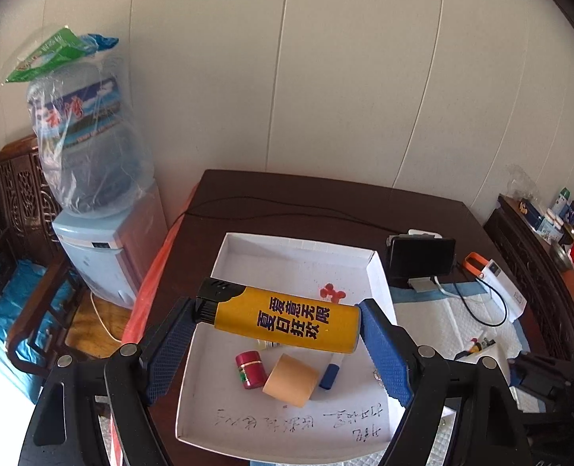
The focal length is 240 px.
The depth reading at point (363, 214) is 53.1 cm.
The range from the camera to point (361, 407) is 23.1 cm.
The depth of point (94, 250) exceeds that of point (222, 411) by 25.4 cm.
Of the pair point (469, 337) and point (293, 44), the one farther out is point (293, 44).
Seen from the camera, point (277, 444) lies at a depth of 19.1 cm.
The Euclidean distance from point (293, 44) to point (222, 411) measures 67.7 cm.
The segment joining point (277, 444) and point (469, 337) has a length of 35.6 cm.
